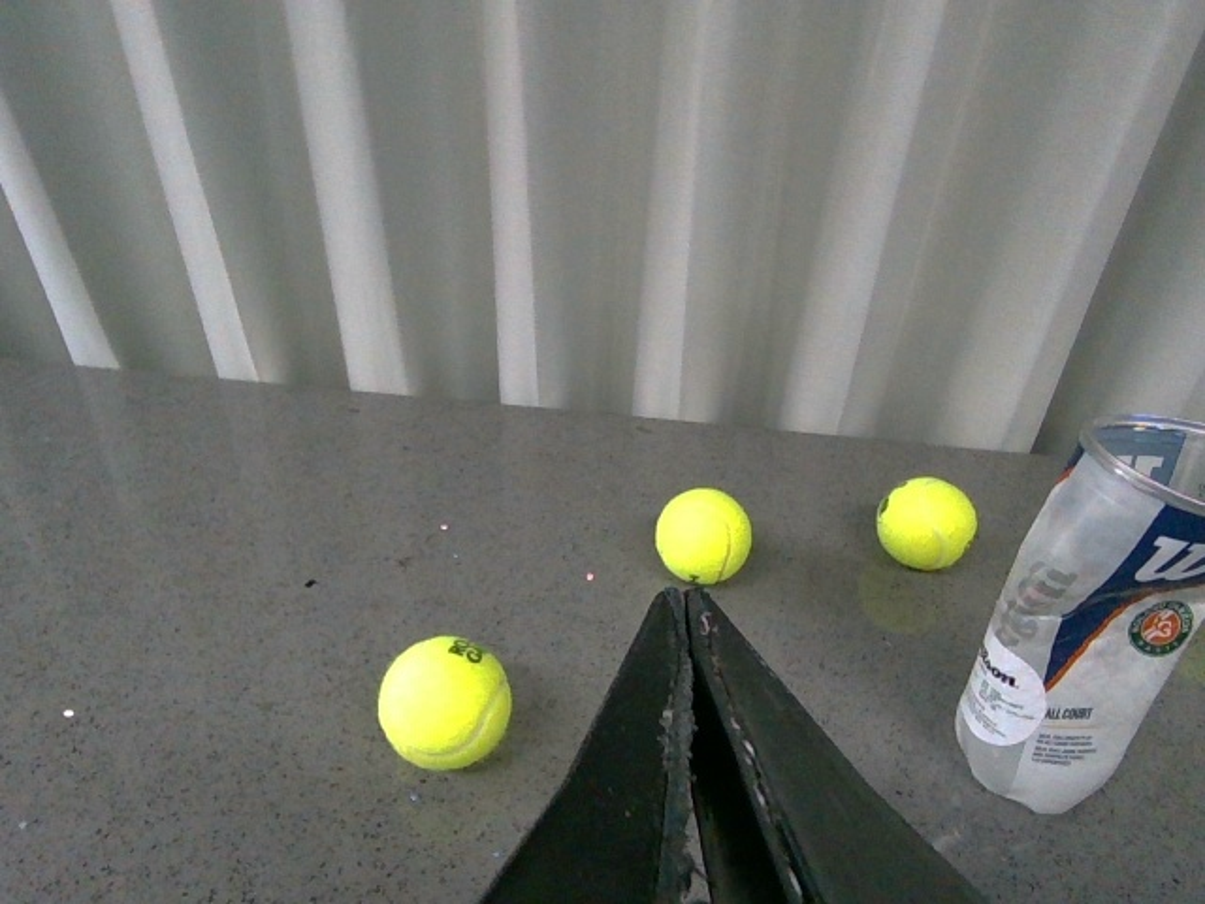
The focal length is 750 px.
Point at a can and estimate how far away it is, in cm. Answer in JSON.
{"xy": [1098, 613], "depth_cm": 33.4}
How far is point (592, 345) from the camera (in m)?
0.735
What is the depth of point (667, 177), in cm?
62.3
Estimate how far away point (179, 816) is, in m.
0.365
